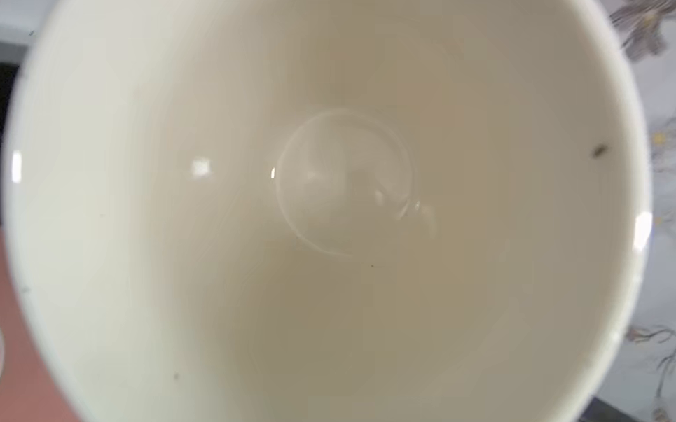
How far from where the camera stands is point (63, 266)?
65 millimetres

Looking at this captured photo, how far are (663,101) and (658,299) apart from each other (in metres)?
0.23

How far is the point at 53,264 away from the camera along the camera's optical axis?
0.06m

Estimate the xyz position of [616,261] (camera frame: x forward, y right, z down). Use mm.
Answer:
(60, 35, 6)

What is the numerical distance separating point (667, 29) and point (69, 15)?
27.71 inches

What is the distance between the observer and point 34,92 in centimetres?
5.8

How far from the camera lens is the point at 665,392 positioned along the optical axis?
609 mm

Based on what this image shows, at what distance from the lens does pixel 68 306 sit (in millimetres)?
64

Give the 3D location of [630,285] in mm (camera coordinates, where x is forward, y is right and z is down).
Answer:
(59, 36, 8)

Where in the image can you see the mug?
(327, 191)

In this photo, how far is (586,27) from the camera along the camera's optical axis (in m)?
0.06

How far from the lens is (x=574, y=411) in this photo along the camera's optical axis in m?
0.06

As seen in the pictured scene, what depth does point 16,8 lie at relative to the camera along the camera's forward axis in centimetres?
50.9
